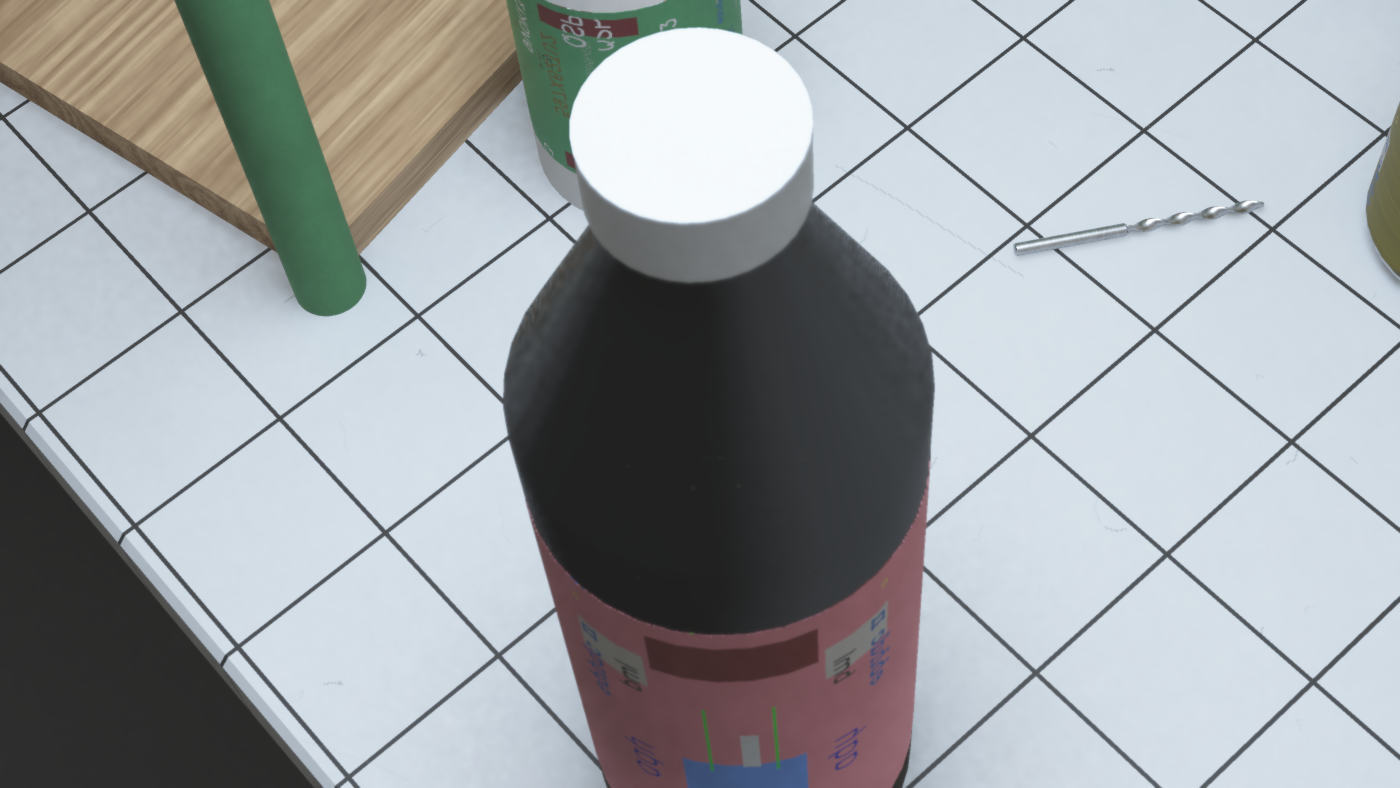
Give me the range from the camera to the bottle at 724,438. 28.8 centimeters
Work out how far point 148,718 is from the camera's viewpoint. 119.5 centimeters
Given 69 centimeters, is point 920,543 nearer the camera than that? (yes/no) yes
Compared with point 221,53, is point 1307,151 closer to the camera? (yes/no) no
